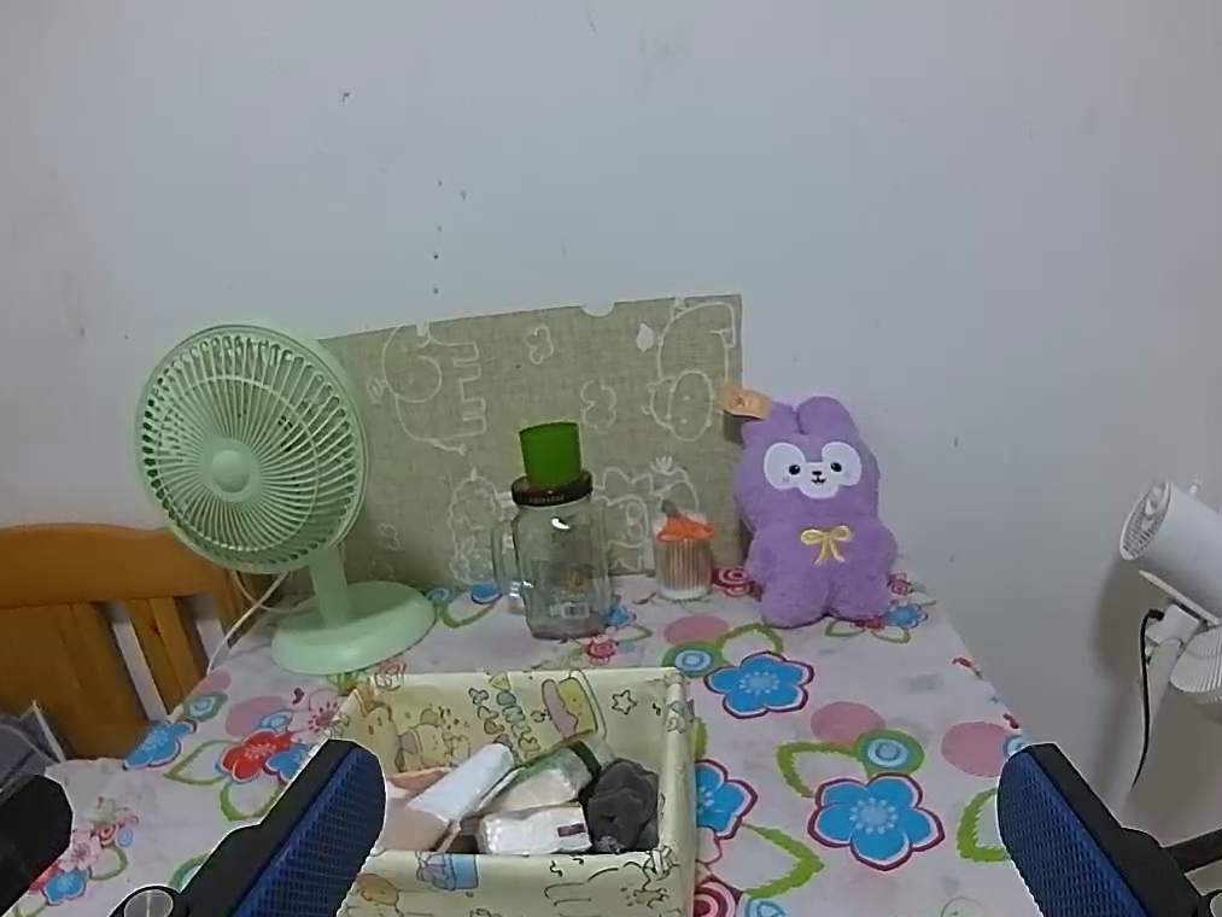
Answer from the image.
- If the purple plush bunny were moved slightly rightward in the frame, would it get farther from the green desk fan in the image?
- Yes.
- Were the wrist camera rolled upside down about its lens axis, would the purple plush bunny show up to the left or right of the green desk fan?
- Left.
